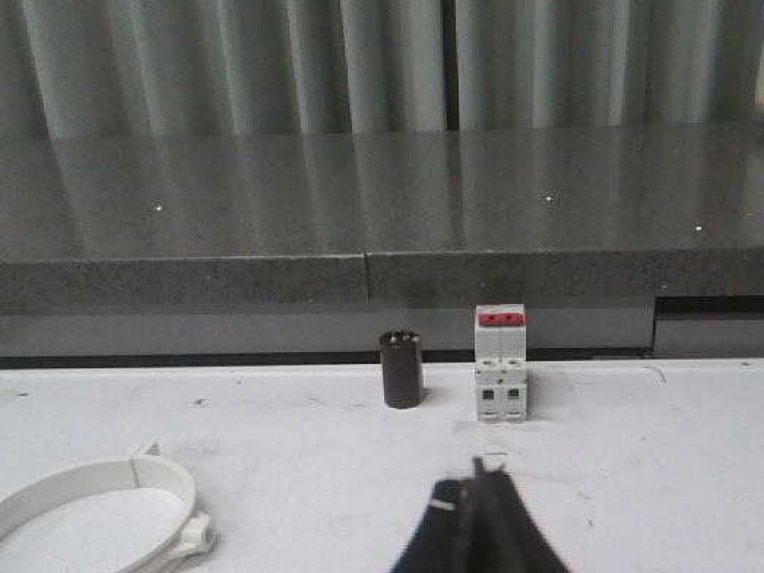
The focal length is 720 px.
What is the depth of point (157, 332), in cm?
60.4
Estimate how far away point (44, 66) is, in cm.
112.2
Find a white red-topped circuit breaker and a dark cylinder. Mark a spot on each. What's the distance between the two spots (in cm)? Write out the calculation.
White red-topped circuit breaker: pixel (501, 379), depth ≈ 49.1 cm
Dark cylinder: pixel (400, 347), depth ≈ 51.1 cm
Offset in the image plane ≈ 7.4 cm
Depth offset = 51.1 − 49.1 = 2.0 cm
Straight-line distance = √(offset in the image plane² + depth offset²) = √(7.4² + 2.0²) = 7.7 cm
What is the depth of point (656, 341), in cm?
58.9
